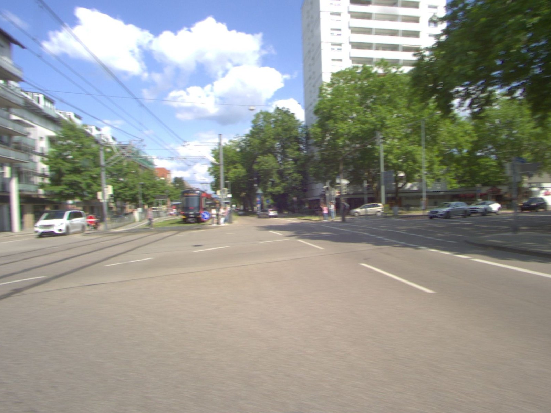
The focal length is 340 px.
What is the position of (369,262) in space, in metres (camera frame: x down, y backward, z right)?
(1.43, -8.78, 2.50)

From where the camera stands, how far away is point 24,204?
146 feet

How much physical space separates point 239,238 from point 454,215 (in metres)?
21.7

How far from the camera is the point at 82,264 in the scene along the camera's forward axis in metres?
9.79

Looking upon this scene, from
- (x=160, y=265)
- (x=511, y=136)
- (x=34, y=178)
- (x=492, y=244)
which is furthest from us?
(x=511, y=136)

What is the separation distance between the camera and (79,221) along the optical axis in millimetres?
28537

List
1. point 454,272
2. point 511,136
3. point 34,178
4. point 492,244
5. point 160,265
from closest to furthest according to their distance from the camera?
point 454,272 → point 160,265 → point 492,244 → point 34,178 → point 511,136

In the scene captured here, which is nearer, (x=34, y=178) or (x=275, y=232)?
(x=275, y=232)

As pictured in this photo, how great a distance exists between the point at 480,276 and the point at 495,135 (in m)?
61.7

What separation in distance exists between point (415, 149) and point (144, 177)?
60.4m

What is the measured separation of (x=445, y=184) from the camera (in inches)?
2641

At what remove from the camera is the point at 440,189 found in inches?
2633

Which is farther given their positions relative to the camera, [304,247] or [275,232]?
[275,232]

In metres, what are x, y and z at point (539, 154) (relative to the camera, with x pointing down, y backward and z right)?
(-7.27, -47.15, 38.33)

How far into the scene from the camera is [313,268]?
8083mm

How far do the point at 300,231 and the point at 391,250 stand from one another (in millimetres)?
8733

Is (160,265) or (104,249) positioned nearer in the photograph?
(160,265)

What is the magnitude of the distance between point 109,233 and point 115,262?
15.5 meters

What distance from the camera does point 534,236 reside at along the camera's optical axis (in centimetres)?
1337

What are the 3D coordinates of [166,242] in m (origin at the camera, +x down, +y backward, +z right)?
(1.59, -15.85, -4.97)

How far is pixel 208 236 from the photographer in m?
18.4

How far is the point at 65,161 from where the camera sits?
45.5 m

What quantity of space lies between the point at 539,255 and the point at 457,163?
2049 inches
